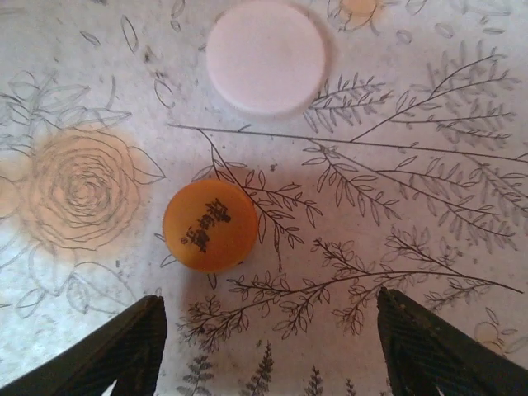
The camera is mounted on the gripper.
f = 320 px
Taking the top-left corner as the origin, which would have the minimum y pixel coordinate, the flat white cap at (x=265, y=55) or the round orange cap at (x=211, y=228)?
A) the round orange cap
B) the flat white cap
B)
In standard image coordinates, where y grows downward, which of the flat white cap at (x=265, y=55) or the round orange cap at (x=211, y=228) has the larger y value?
A) the round orange cap
B) the flat white cap
A)
